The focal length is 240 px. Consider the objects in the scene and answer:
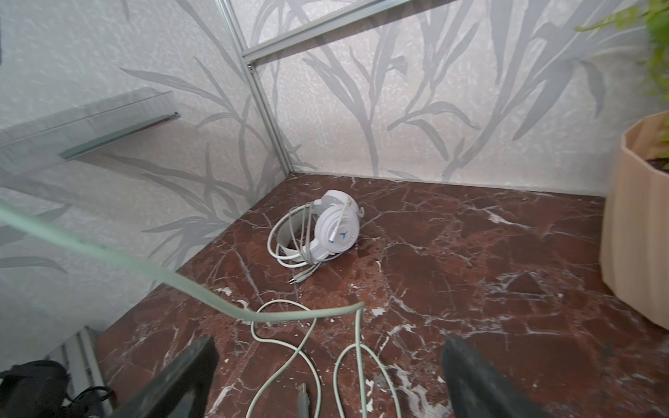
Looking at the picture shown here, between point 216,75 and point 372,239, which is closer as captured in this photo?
point 372,239

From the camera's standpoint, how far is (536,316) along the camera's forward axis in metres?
0.336

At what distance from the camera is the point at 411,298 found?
0.403 m

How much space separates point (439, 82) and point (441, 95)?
0.026 m

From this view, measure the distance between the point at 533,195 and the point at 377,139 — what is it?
37.8cm

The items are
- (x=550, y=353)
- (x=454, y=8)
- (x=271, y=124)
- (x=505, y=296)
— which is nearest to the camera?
(x=550, y=353)

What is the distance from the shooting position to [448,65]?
514mm

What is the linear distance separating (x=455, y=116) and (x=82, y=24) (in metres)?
0.841

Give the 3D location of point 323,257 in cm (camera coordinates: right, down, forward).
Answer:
(-2.6, 9.4, 49.7)

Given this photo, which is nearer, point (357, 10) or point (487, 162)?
point (357, 10)

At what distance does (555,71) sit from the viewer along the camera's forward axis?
436mm

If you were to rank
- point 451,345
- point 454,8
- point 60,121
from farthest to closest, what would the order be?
1. point 60,121
2. point 454,8
3. point 451,345

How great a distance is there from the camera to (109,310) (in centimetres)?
60.2

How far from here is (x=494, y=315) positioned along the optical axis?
1.150ft

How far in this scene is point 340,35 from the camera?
597 mm

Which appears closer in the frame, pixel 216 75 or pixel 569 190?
pixel 569 190

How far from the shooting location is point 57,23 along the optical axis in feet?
1.560

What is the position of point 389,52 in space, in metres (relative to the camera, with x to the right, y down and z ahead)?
(0.125, -0.337, 0.559)

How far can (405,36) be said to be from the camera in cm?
52.6

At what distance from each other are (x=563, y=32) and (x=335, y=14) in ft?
1.371

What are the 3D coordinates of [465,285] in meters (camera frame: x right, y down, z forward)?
(0.210, 0.115, 0.397)

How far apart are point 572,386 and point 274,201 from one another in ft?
2.367

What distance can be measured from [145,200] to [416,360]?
2.386 ft
